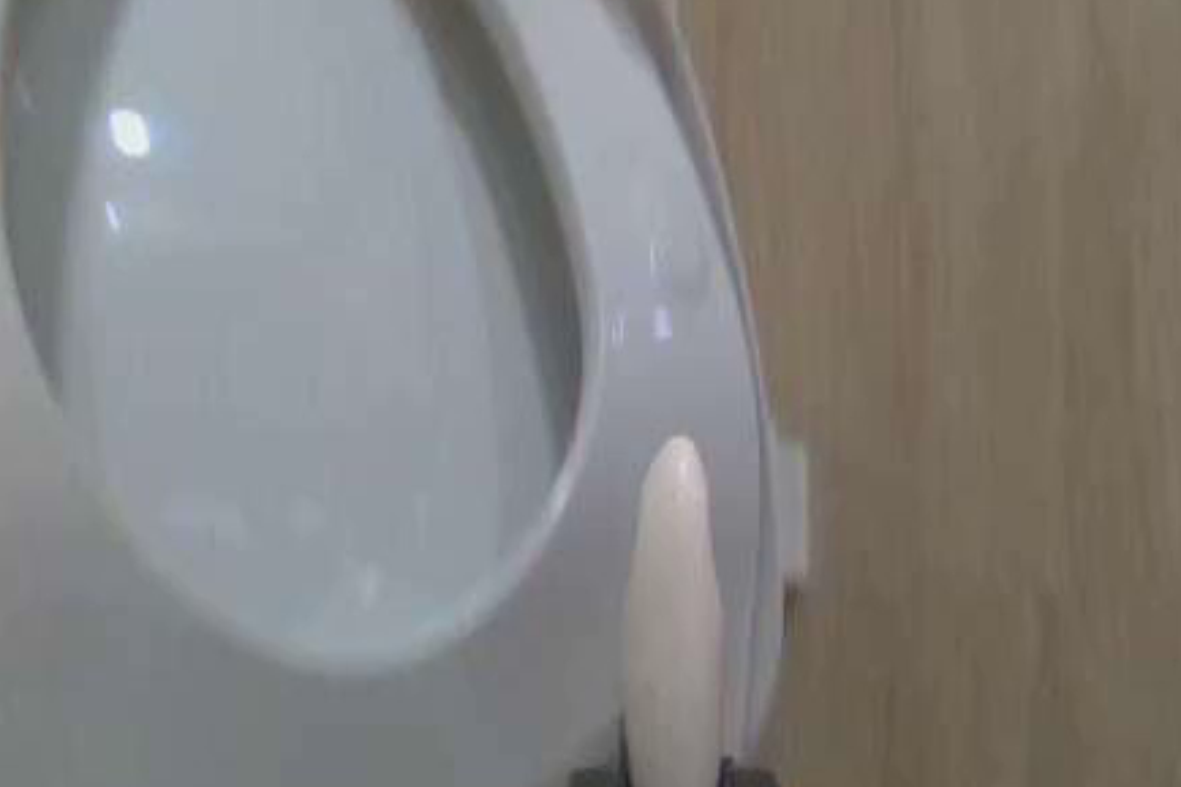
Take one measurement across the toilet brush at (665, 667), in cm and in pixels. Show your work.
Physical size: about 2.0 cm
Endpoints: (624, 667), (722, 667)
Apparent size = 722 - 624 = 98 px
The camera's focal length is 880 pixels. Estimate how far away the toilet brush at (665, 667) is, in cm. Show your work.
Distance from the camera = focal length * physical size / apparent size = 880 * 2.0 / 98 = 18.0 cm
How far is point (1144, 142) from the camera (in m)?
0.558
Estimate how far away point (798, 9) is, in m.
0.797
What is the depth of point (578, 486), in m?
0.340
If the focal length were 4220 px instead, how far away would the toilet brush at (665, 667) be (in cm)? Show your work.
Distance from the camera = focal length * physical size / apparent size = 4220 * 2.0 / 98 = 86.1 cm
